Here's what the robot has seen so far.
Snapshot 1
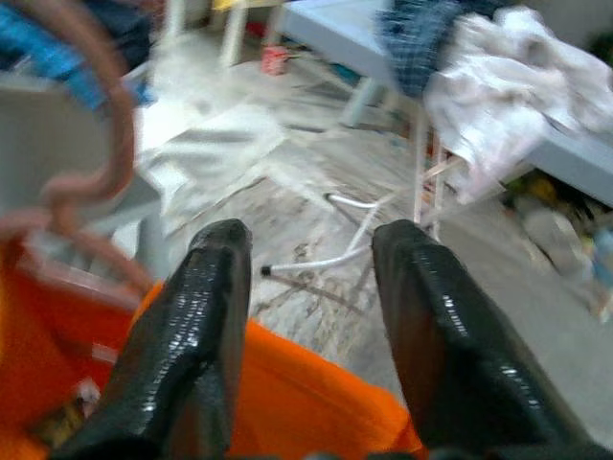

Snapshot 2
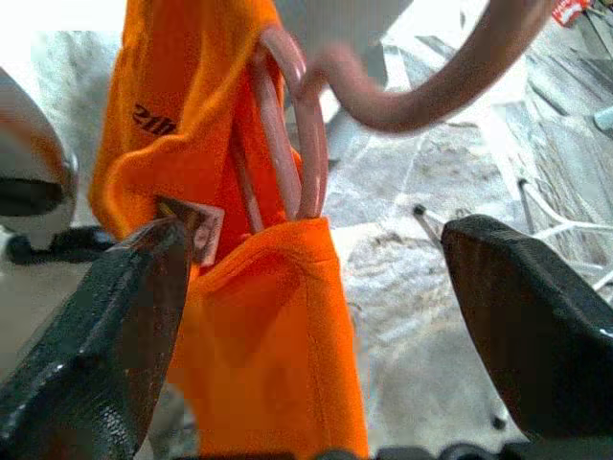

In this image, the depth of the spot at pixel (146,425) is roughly 8cm.
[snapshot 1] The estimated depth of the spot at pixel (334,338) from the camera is 103cm.
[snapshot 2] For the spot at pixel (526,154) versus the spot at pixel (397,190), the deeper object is the spot at pixel (526,154).
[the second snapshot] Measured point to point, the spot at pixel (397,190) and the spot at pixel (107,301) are 104cm apart.
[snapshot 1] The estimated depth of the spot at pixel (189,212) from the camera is 119cm.
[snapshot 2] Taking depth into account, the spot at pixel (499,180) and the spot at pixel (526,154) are 19cm apart.
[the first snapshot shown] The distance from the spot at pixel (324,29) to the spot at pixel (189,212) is 74cm.
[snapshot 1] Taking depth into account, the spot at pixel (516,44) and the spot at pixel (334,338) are 76cm apart.
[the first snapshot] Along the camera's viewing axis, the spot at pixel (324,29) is 62cm out.
